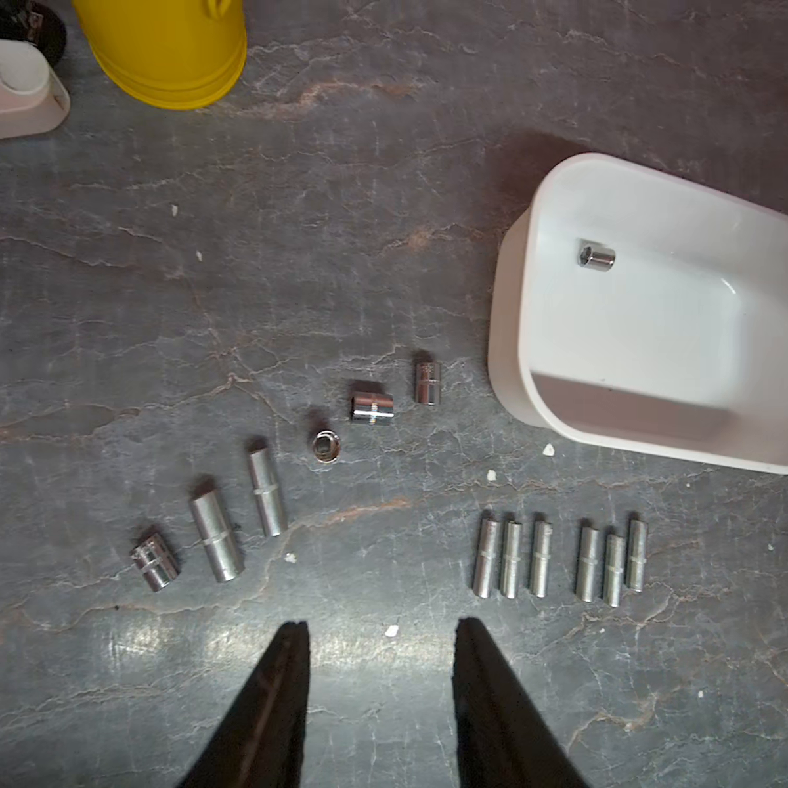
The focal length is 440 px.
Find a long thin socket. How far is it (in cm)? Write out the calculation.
Position in the image: (207, 504)
Opposite edges: (202, 494), (232, 578)
Size in pixels = √((232 - 202)² + (578 - 494)²) = 89 px
Actual size ≈ 4.8 cm
Distance = focal length × actual size / size in pixels = 440 × 4.8 / 89 = 23.7 cm
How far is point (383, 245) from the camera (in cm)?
30.1
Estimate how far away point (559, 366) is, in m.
0.324
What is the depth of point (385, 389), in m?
0.295
